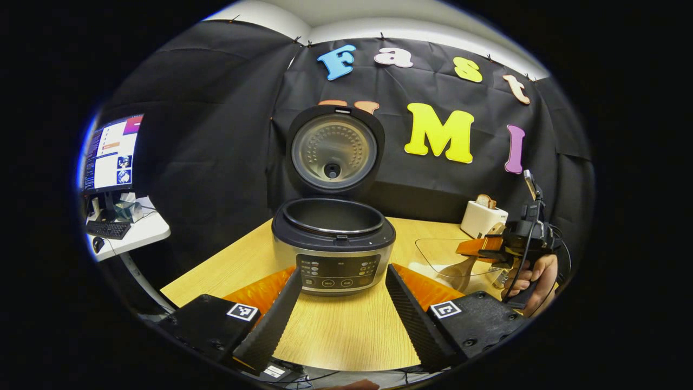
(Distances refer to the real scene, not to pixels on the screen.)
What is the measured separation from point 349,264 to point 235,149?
0.800m

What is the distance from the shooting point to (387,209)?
773 millimetres

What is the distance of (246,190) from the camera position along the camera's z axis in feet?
2.522

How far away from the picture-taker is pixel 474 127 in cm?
56.2

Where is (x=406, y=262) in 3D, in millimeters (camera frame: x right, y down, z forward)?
(158, 190, 391)

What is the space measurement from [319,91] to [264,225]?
0.809 meters

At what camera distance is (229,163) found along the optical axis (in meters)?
0.672

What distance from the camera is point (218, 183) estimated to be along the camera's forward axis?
0.646 meters

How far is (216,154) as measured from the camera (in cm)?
60.9

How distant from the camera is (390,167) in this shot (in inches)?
28.69

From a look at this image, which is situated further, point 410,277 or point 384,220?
point 384,220

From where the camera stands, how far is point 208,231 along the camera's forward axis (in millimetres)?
627

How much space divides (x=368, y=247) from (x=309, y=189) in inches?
8.56

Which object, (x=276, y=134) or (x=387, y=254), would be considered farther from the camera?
(x=276, y=134)

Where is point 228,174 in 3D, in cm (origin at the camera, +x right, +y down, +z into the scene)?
(-56.1, -12.4, 67.7)

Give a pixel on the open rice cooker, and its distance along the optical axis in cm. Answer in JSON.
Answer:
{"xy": [333, 244], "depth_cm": 21.0}

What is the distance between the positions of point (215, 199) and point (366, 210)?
72.3 centimetres

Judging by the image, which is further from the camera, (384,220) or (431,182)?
(431,182)
